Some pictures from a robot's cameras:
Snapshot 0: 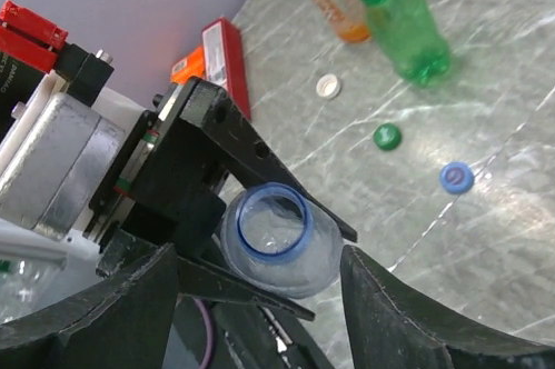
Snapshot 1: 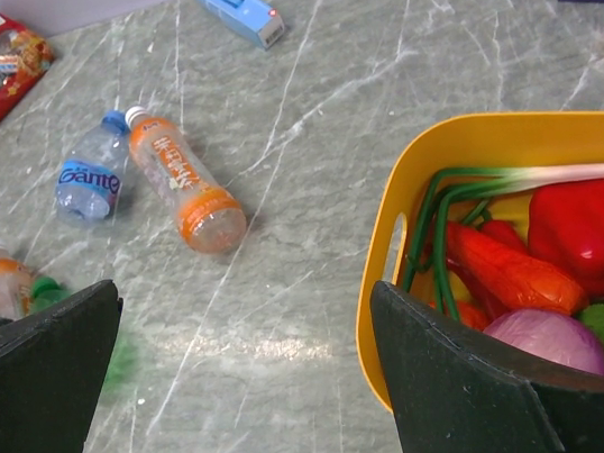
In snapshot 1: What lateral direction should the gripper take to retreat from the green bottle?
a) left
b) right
b
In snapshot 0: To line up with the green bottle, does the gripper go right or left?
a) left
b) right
b
